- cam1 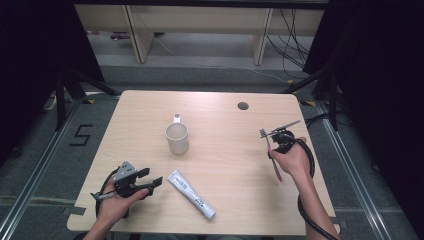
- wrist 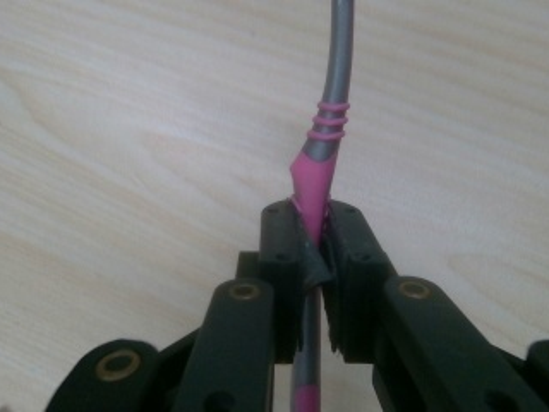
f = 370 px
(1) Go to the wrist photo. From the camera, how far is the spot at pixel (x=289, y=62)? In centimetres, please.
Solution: About 17.0 centimetres
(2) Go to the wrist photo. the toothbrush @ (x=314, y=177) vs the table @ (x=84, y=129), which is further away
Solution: The table
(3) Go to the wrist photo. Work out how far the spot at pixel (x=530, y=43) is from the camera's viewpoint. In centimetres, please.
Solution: About 16.2 centimetres
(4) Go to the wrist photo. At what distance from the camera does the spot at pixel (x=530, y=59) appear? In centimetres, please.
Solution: About 16.2 centimetres
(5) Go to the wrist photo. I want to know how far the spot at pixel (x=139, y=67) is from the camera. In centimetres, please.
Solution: About 17.6 centimetres
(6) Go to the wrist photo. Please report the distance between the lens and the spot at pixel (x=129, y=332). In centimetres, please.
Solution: About 16.3 centimetres
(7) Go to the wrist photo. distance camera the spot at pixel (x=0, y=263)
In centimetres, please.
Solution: About 17.1 centimetres
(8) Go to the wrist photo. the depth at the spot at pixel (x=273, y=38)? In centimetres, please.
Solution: About 17.2 centimetres
